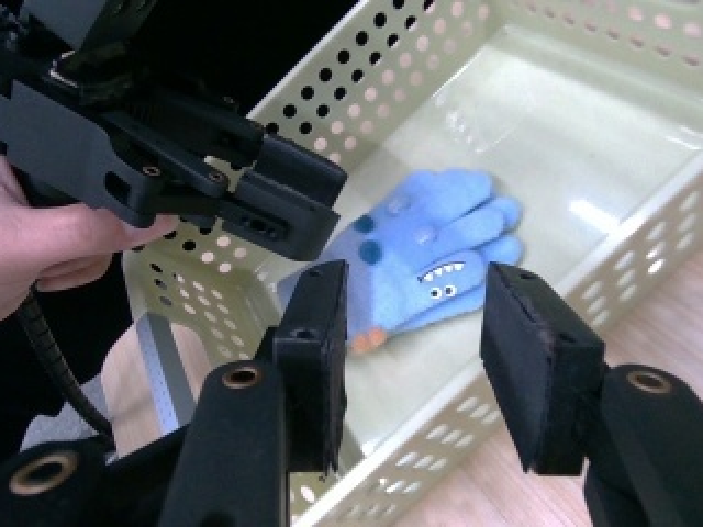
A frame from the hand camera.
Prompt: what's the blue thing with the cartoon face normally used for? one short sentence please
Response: it's worn on the hand to keep it warm.

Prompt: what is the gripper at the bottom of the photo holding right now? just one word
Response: nothing

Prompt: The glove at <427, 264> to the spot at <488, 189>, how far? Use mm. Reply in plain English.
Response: distance from the glove at <427, 264> to the spot at <488, 189> is roughly 53 mm

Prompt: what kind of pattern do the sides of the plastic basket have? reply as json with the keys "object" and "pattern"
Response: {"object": "plastic basket", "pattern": "rows of small holes"}

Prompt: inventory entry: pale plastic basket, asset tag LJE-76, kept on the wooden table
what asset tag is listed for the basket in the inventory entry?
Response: it's LJE-76

